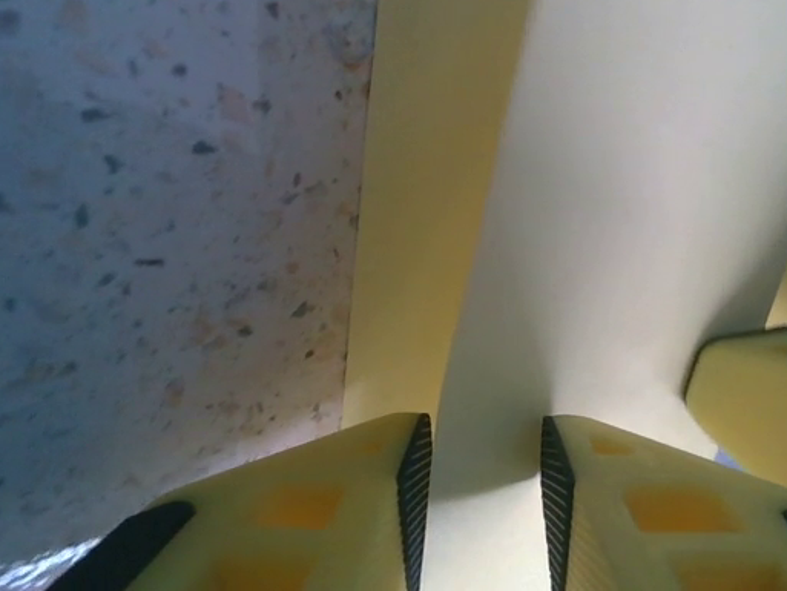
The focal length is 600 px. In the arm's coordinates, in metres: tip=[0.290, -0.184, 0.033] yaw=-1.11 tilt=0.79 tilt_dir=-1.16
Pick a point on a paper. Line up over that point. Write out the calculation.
Paper: pixel (678, 85)
Going straight down, the gripper lands at: (486, 441)
Error right in the picture ≈ 0.033 m
Error up in the picture ≈ 0.051 m
Picture right, in the arm's axes = (cos(yaw), sin(yaw)) = (cos(-1.11), sin(-1.11)) = (0.445, -0.896)
Picture up, in the arm's axes = (-sin(yaw), cos(yaw)) = (0.896, 0.445)
Move = error right × picture right + error up × picture up = 0.033 × (0.445, -0.896) + 0.051 × (0.896, 0.445) = (0.060, -0.007) m
Target = tip + move = (0.290, -0.184) + (0.060, -0.007) = (0.350, -0.191) m
Distance to move = √(0.060² + (-0.007)²) = 0.060 m
Lined up already (within 0.02 m)? 0.060 ≥ 0.02, so no
